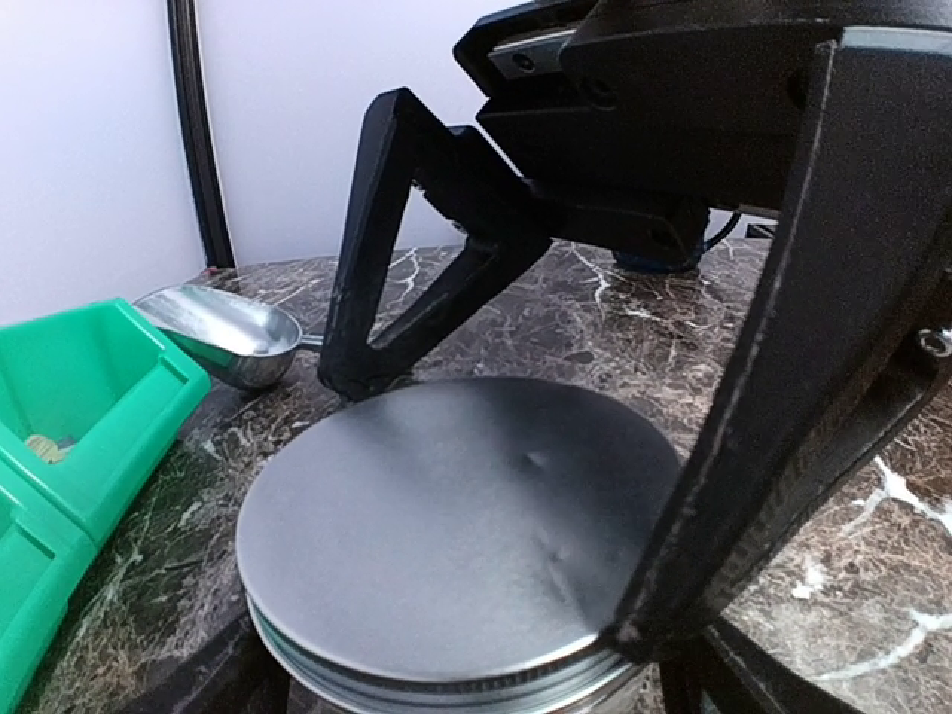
Input: Along the direction of approach, how far does the metal scoop at [259, 330] lie ahead of the tips in cm?
Output: 21.1
Input: sideways and vertical correction to aim the gripper at the round silver lid at [451, 531] in cm?
Output: left: 0.4; up: 3.1
Input: For the metal scoop at [259, 330], what's the left/right correction for the gripper in cm?
Output: left: 12.8
